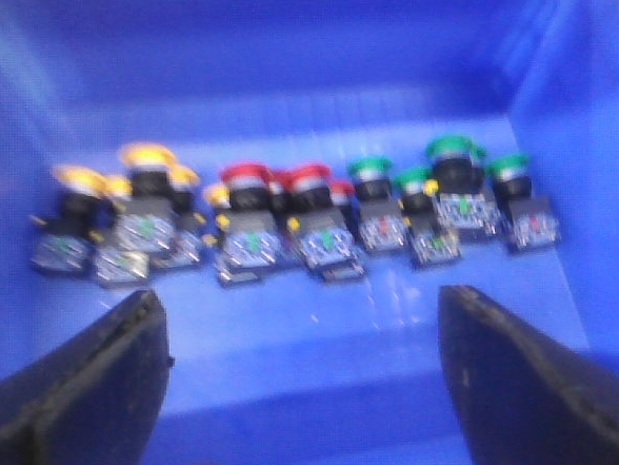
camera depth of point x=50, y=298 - 376 mm
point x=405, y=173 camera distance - 406 mm
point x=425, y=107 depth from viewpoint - 465 mm
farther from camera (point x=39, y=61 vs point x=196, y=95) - Point x=196, y=95
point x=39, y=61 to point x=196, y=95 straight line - 118 mm
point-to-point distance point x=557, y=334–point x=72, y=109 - 423 mm
